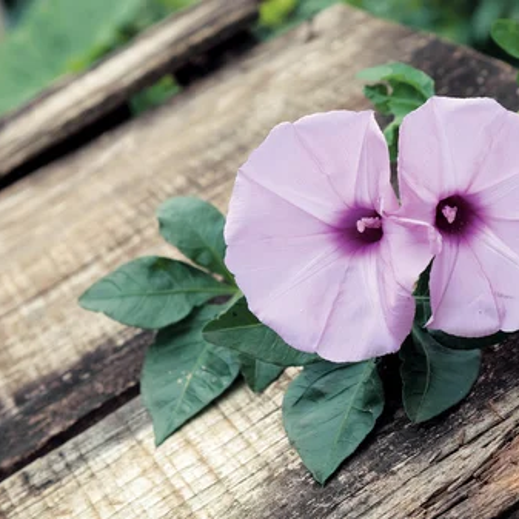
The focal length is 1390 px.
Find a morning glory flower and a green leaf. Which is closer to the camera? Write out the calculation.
Morning glory flower: at (327, 237), depth ≈ 39.8 cm
Green leaf: at (151, 291), depth ≈ 45.8 cm
Comparison: 39.8 < 45.8
Closer: morning glory flower
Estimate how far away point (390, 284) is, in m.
0.388
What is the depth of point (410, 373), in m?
0.416
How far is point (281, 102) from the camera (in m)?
0.581
